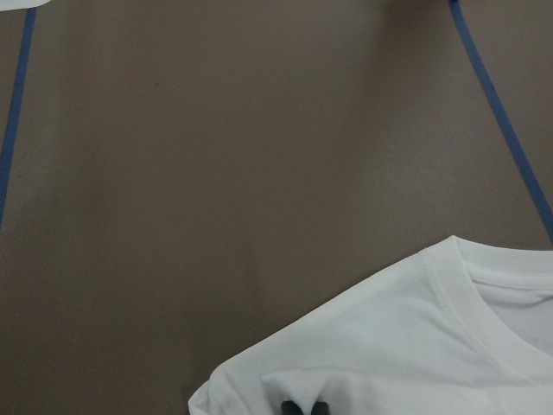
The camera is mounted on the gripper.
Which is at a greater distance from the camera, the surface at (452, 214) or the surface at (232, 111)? The surface at (232, 111).
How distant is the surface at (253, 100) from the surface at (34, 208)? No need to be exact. 17 centimeters.
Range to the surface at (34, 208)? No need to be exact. 28 centimeters.
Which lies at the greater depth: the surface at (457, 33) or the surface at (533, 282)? The surface at (457, 33).
